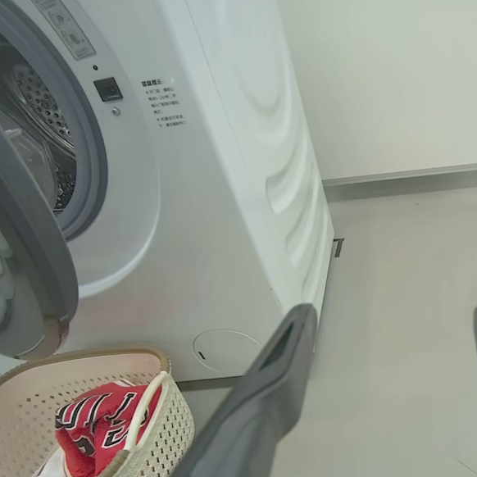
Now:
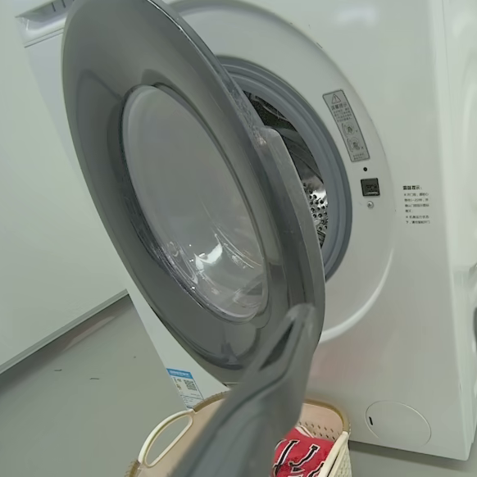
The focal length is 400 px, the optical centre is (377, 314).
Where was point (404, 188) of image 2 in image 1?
[144, 85]
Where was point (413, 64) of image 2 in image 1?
out of view
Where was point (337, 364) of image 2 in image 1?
[143, 305]
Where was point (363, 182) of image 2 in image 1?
[98, 84]
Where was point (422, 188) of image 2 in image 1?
[164, 82]
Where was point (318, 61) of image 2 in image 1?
out of view
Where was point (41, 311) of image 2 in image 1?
out of view
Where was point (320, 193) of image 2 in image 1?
[51, 105]
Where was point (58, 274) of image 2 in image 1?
out of view
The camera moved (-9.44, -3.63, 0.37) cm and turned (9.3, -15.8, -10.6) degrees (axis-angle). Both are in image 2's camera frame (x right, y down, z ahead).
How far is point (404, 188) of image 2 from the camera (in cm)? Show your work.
Match in image 1: (144, 85)
Lens distortion: too large to triangulate
Depth ~ 41.7 cm
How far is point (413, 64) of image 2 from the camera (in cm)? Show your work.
Match in image 1: out of view, so can't triangulate
Depth ~ 36.7 cm
